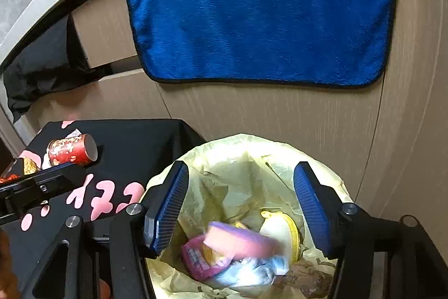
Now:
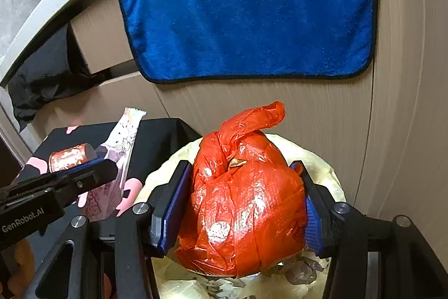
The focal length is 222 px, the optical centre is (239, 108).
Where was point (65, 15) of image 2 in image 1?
[66, 6]
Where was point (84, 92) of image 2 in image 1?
[82, 86]
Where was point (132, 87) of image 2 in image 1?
[133, 84]
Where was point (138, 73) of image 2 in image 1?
[141, 70]
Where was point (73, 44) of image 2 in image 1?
[74, 36]
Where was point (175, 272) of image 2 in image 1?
[181, 284]
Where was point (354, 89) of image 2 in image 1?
[363, 99]
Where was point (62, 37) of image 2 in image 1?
[62, 28]
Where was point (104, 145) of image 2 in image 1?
moved
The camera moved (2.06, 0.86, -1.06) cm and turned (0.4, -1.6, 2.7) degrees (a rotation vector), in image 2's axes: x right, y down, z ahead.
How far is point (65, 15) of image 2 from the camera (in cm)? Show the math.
In image 1: (66, 6)
Lens distortion: too large to triangulate
Depth by eye ≈ 32.1 cm
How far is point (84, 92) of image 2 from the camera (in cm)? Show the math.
In image 1: (82, 86)
Lens distortion: too large to triangulate
Depth by eye ≈ 43.4 cm
